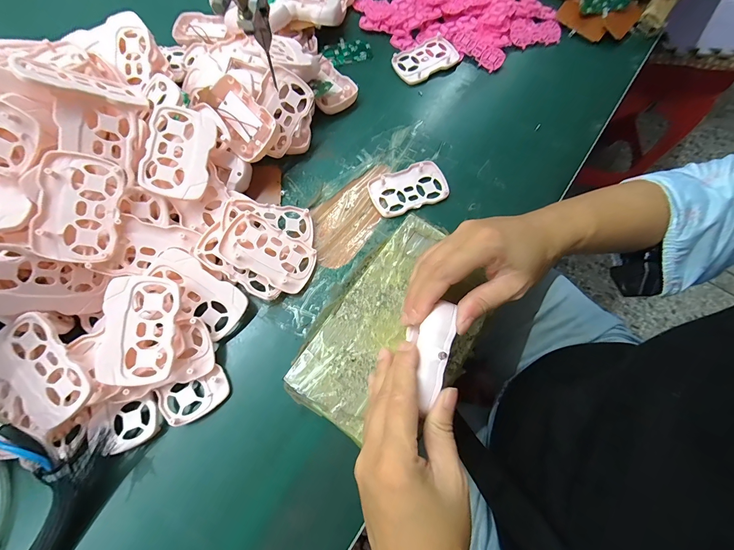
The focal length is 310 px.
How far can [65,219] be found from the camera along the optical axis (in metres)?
0.26

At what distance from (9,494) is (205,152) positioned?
32.7 centimetres

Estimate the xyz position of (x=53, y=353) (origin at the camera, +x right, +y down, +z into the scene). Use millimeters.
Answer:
(-247, 61, 245)

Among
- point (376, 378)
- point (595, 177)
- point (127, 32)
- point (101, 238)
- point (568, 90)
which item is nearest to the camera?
point (376, 378)

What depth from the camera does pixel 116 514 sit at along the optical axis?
0.25 m

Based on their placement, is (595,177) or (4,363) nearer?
(4,363)

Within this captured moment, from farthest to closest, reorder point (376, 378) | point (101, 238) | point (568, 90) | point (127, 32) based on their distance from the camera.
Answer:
point (568, 90), point (127, 32), point (101, 238), point (376, 378)

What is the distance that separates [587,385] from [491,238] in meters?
0.21

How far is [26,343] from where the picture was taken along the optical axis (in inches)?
9.84

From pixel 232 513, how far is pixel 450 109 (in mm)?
482

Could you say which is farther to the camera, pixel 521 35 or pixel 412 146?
pixel 521 35

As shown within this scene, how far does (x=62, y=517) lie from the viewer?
234 mm

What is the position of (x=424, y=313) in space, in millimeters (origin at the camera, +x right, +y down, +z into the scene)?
(42, 29, 229)

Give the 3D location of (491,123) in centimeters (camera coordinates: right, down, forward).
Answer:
(15.6, -19.1, 39.2)

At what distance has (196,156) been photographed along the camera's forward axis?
0.970 feet

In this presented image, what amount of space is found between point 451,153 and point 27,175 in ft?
1.34

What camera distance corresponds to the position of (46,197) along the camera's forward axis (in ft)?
0.82

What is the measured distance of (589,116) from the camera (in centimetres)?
40.5

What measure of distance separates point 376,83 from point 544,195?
26.3 cm

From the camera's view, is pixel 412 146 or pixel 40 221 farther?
pixel 412 146

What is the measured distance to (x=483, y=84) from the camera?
1.382ft

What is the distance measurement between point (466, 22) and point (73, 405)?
0.63m

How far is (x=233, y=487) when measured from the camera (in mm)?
255
